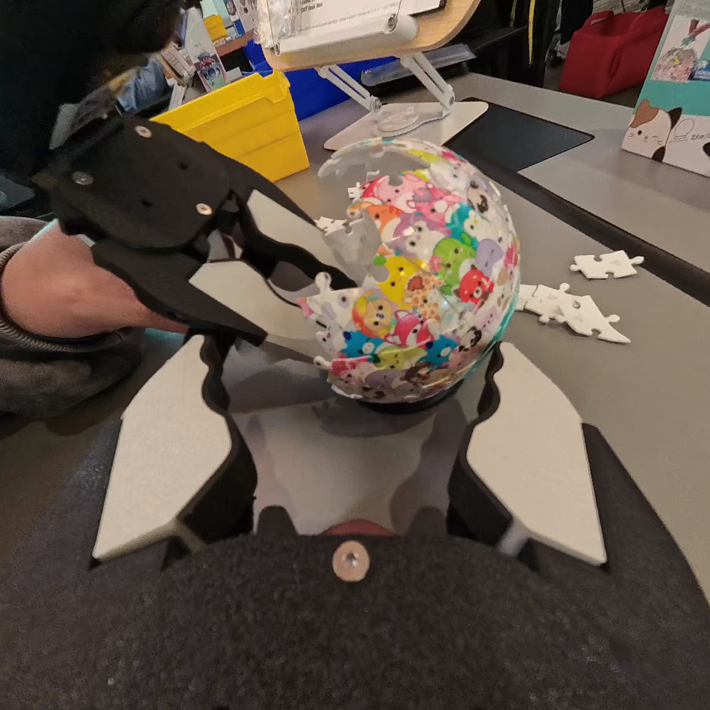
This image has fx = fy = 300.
When the puzzle box near (672, 96) and the puzzle ball near (422, 292) are compared by distance to the camera, the closer is the puzzle ball.
The distance of the puzzle box near (672, 96) from the yellow bin near (246, 122) is about 17.8 inches.
The distance separating the puzzle ball near (422, 292) and the spot at (590, 50) is roughly 105.1 inches.
